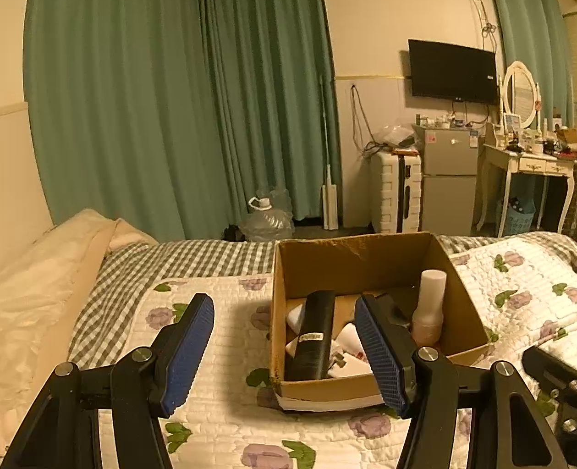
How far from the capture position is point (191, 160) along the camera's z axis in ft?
5.537

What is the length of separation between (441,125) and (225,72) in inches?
64.45

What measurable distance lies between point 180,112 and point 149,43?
496 mm

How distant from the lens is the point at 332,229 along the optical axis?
7.441 ft

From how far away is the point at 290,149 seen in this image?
6.908 ft

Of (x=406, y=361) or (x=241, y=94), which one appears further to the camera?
(x=241, y=94)

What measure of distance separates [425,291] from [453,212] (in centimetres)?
166.3

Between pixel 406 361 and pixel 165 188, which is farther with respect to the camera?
pixel 165 188

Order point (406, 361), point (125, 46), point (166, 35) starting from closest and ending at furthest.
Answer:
1. point (406, 361)
2. point (125, 46)
3. point (166, 35)

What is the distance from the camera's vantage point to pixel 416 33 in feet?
5.012

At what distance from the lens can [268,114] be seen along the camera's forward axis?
6.667 feet

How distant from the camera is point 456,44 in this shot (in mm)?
1434

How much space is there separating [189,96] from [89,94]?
2.767 feet

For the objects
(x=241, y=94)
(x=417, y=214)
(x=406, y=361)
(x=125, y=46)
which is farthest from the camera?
(x=241, y=94)

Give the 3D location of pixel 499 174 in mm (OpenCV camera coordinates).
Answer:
(1621, -442, 1687)

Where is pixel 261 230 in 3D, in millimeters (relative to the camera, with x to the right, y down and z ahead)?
(-156, -21, 1630)

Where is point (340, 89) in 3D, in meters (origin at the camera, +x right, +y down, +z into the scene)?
(0.388, -1.060, 1.849)

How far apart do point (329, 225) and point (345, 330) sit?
77.55 inches

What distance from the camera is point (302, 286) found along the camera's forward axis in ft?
1.317

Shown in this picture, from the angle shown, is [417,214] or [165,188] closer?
[165,188]

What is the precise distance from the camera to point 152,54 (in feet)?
3.930

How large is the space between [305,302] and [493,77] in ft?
7.405

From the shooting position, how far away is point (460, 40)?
1.455m
